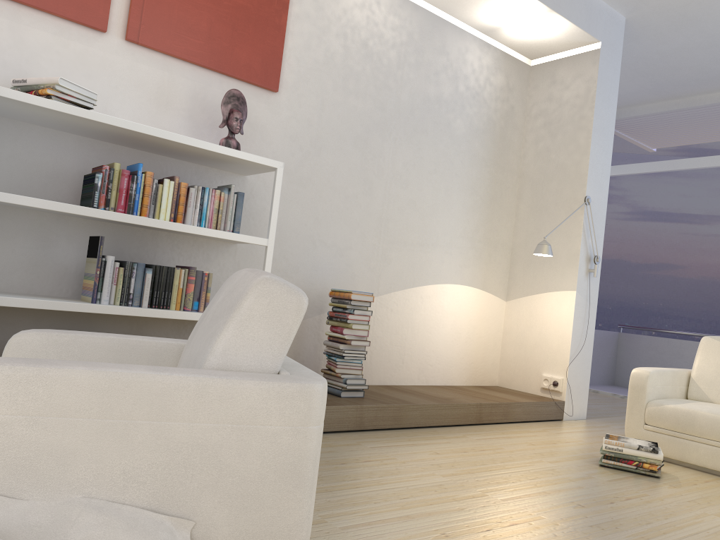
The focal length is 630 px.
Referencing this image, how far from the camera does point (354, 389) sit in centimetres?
412

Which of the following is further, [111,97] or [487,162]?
[487,162]

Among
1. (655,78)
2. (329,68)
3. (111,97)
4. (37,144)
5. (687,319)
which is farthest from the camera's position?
(687,319)

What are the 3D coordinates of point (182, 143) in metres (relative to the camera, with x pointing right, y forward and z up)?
(-0.94, 3.32, 0.67)

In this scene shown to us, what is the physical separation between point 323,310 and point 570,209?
240cm

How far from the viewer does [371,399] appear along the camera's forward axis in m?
4.12

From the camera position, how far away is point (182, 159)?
3749 millimetres

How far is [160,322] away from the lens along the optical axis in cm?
374

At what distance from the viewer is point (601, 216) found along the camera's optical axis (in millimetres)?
5467

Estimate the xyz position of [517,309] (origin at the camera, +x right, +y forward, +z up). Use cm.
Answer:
(143, 570, -36)

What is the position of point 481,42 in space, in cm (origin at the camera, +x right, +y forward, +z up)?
(106, 546, 199)

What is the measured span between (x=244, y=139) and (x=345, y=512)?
254 centimetres

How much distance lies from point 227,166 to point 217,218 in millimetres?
439

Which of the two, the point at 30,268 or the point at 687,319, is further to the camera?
the point at 687,319

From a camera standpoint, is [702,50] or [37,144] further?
[702,50]

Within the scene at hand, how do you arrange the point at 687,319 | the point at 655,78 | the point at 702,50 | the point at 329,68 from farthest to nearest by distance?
1. the point at 687,319
2. the point at 655,78
3. the point at 702,50
4. the point at 329,68

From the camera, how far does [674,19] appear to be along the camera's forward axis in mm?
5525

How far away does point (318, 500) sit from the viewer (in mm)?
2466

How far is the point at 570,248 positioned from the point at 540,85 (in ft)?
5.26

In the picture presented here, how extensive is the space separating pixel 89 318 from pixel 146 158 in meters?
0.97

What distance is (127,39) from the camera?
3532mm

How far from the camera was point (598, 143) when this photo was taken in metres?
5.40

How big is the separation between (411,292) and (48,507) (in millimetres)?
3844
